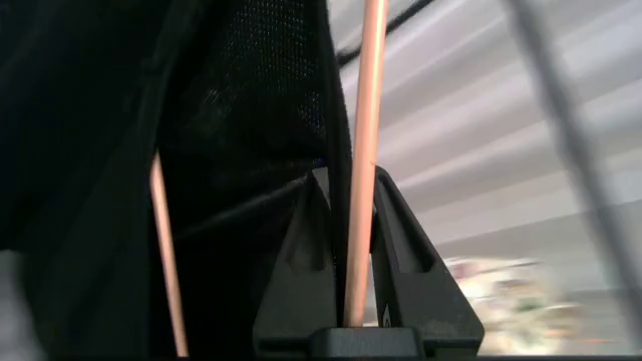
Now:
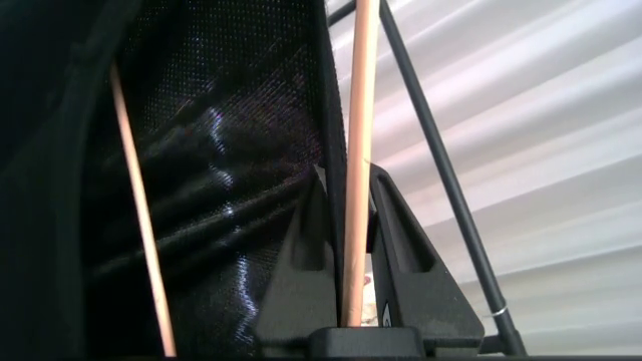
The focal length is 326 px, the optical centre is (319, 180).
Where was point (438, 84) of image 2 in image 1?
[567, 52]
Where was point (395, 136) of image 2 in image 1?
[506, 117]
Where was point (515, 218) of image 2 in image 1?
out of view
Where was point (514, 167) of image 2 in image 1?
out of view
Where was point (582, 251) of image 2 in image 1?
out of view
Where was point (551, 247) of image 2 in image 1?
out of view
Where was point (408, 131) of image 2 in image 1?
[524, 111]
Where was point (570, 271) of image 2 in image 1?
out of view
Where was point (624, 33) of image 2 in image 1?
out of view
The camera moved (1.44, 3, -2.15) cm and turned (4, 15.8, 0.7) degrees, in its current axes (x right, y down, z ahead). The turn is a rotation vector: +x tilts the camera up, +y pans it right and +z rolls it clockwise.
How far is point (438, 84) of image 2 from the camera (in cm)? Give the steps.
In image 1: (567, 52)
Lens distortion: small
Without the rotation = (567, 52) rotated by (-4, -15.8, -0.7) degrees = (442, 92)
Shift in y = 92 - 84 = 8 px, too small to triangulate
Depth by eye: about 113.7 cm
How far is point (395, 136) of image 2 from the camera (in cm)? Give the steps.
In image 1: (506, 117)
Lens distortion: small
Without the rotation = (506, 117) rotated by (-4, -15.8, -0.7) degrees = (399, 144)
Shift in y = 144 - 136 = 8 px, too small to triangulate
Depth by eye: about 120.2 cm
